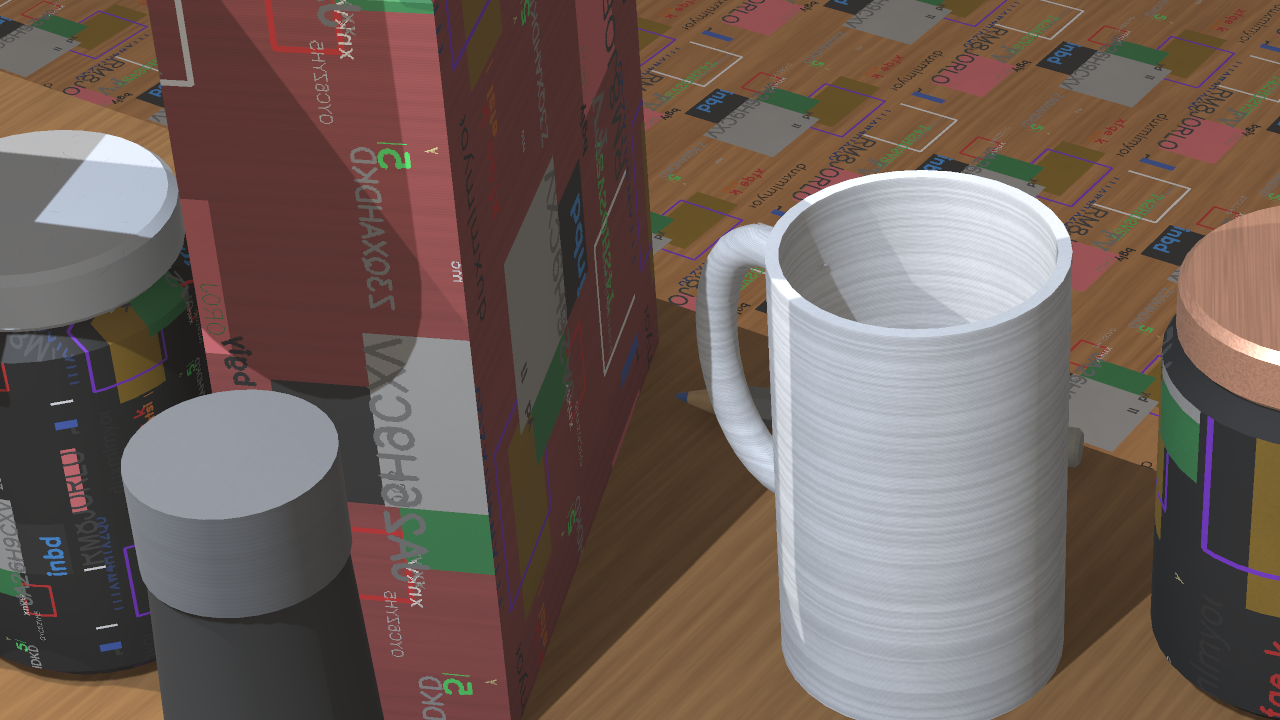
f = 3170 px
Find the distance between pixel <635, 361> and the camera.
roughly 0.831 m

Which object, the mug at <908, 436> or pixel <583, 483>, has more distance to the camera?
pixel <583, 483>

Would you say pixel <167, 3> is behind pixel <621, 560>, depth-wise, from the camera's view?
nope

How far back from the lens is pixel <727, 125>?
roughly 2.198 m

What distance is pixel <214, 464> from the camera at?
roughly 0.434 m

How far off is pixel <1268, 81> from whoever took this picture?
roughly 2.204 m

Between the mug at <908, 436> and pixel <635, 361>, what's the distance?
roughly 0.164 m

